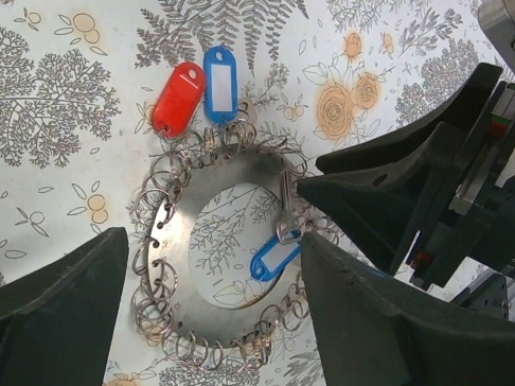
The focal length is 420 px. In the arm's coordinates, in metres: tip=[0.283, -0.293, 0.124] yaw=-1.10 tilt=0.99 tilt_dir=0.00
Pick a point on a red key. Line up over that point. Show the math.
Red key: at (183, 92)
Where the gripper would land: (111, 215)
Offset right in the picture ≈ 0.042 m
Offset up in the picture ≈ 0.072 m
Picture right, in the arm's axes = (cos(yaw), sin(yaw)) = (cos(-1.10), sin(-1.10)) = (0.454, -0.891)
Picture up, in the arm's axes = (-sin(yaw), cos(yaw)) = (0.891, 0.454)
Move = offset right × picture right + offset up × picture up = 0.042 × (0.454, -0.891) + 0.072 × (0.891, 0.454) = (0.083, -0.005) m
New position = tip + move = (0.283, -0.293) + (0.083, -0.005) = (0.366, -0.298) m
Distance to move = √(0.083² + (-0.005)²) = 0.083 m
Lined up before moving (within 0.02 m)? 0.083 ≥ 0.02, so no
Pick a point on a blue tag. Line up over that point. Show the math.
Blue tag: at (218, 60)
Where the gripper would land: (111, 215)
Offset right in the picture ≈ 0.068 m
Offset up in the picture ≈ 0.094 m
Picture right, in the arm's axes = (cos(yaw), sin(yaw)) = (cos(-1.10), sin(-1.10)) = (0.454, -0.891)
Picture up, in the arm's axes = (-sin(yaw), cos(yaw)) = (0.891, 0.454)
Move = offset right × picture right + offset up × picture up = 0.068 × (0.454, -0.891) + 0.094 × (0.891, 0.454) = (0.115, -0.018) m
New position = tip + move = (0.283, -0.293) + (0.115, -0.018) = (0.398, -0.311) m
Distance to move = √(0.115² + (-0.018)²) = 0.116 m
Lined up before moving (within 0.02 m)? 0.116 ≥ 0.02, so no
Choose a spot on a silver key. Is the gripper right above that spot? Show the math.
Silver key: at (286, 225)
Where the gripper would land: (111, 215)
Offset right in the picture ≈ 0.129 m
Offset up in the picture ≈ -0.014 m
Picture right, in the arm's axes = (cos(yaw), sin(yaw)) = (cos(-1.10), sin(-1.10)) = (0.454, -0.891)
Picture up, in the arm's axes = (-sin(yaw), cos(yaw)) = (0.891, 0.454)
Move = offset right × picture right + offset up × picture up = 0.129 × (0.454, -0.891) + (-0.014) × (0.891, 0.454) = (0.046, -0.121) m
New position = tip + move = (0.283, -0.293) + (0.046, -0.121) = (0.329, -0.414) m
Distance to move = √(0.046² + (-0.121)²) = 0.129 m
Lined up (within 0.02 m)? 0.129 ≥ 0.02, so no
